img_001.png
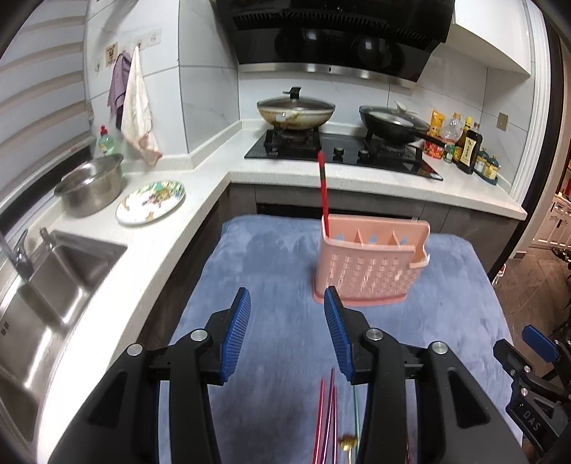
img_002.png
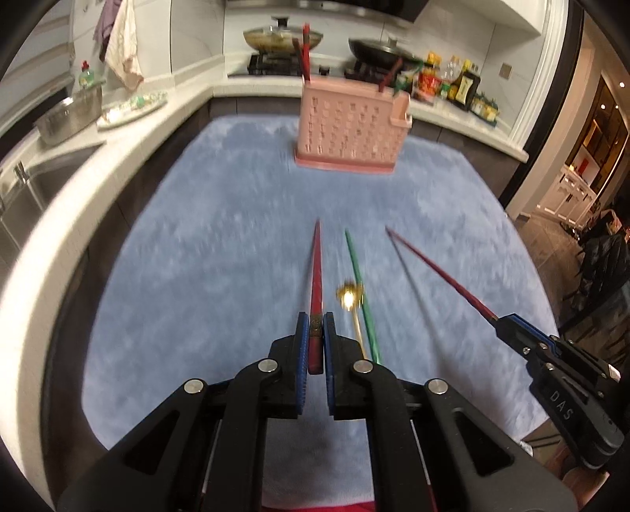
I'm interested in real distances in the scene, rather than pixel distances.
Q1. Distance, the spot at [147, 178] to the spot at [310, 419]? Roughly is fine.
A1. roughly 0.48 metres

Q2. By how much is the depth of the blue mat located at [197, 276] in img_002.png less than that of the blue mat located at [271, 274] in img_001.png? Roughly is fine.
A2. 0.19 metres

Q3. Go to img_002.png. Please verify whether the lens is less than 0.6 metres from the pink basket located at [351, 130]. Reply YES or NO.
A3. YES

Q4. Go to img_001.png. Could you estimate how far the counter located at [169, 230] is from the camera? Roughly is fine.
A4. roughly 0.44 metres

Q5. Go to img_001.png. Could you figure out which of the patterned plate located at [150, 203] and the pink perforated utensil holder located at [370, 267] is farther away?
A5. the patterned plate

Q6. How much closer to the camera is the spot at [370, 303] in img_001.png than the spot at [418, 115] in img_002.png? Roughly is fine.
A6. 0.29 metres

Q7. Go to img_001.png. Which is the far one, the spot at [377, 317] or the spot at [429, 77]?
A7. the spot at [429, 77]

